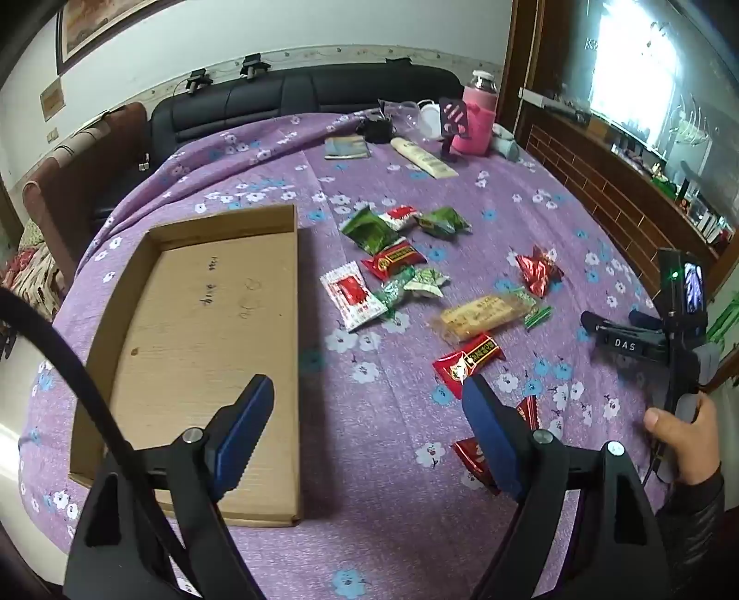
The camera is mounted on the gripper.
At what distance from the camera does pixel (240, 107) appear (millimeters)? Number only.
1073
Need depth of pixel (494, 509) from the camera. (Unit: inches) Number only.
5.6
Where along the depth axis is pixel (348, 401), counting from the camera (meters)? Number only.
0.199
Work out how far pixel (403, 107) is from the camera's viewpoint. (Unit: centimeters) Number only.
48.6
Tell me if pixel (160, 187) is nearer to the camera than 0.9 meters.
Yes.
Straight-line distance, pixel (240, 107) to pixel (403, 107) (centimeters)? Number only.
108.7
